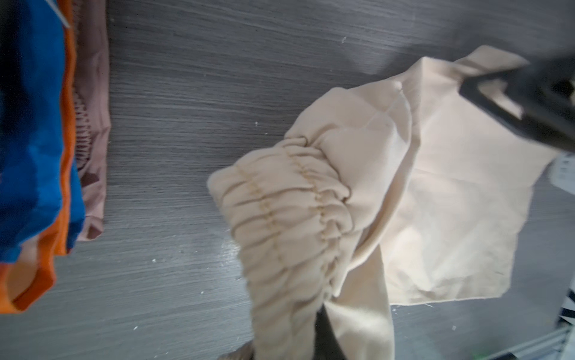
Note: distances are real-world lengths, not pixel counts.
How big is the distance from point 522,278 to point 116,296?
2.138 ft

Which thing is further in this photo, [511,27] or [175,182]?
[511,27]

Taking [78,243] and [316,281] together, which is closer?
[316,281]

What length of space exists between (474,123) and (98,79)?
1.257ft

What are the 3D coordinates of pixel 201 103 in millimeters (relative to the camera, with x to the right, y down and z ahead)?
(-79, -55, 172)

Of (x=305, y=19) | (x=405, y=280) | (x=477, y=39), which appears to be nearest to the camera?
(x=305, y=19)

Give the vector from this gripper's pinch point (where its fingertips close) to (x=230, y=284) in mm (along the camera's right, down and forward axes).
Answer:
(-68, 63, 125)

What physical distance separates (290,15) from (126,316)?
12.04 inches

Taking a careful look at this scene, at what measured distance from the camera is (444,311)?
13.50 inches

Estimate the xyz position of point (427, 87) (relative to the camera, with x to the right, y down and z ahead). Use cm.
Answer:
(14.8, -8.8, 22.2)

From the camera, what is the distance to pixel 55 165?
11.6cm

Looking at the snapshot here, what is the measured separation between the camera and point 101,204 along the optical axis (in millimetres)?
168

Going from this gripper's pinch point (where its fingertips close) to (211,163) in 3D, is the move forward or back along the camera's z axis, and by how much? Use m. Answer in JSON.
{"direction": "forward", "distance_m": 0.092}

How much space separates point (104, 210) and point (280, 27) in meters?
0.211

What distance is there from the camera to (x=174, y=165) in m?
0.178

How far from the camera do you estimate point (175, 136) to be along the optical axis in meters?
0.173

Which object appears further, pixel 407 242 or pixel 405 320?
pixel 405 320

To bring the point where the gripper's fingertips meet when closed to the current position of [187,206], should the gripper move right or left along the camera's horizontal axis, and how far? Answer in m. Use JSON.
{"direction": "left", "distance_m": 0.098}

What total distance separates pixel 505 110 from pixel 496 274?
0.306 meters

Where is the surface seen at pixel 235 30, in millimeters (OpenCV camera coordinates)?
(-48, -111, 167)

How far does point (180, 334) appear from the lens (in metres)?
0.216

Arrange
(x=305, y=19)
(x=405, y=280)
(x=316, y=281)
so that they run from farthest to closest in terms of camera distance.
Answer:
(x=405, y=280)
(x=305, y=19)
(x=316, y=281)

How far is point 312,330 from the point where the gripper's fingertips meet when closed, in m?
0.033

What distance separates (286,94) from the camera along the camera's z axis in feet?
0.625

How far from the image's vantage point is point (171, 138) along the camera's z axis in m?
0.172

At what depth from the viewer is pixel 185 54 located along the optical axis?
0.529 ft

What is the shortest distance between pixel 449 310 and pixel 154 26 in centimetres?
53.3
